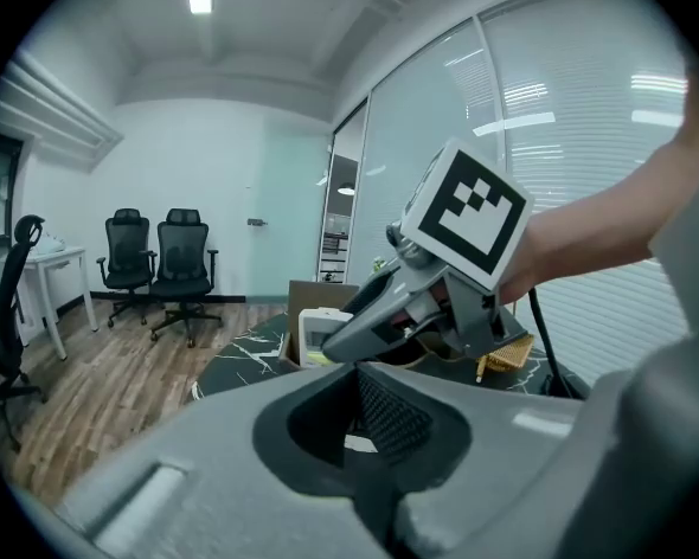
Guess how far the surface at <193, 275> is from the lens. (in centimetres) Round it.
144 centimetres.
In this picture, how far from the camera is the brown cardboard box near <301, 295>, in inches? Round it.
8 inches.
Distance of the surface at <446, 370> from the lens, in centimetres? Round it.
19 centimetres.
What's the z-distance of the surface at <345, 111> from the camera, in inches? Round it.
65 inches.
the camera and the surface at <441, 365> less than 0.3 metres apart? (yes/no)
Yes.
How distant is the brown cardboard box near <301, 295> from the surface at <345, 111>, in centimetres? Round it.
249 centimetres.
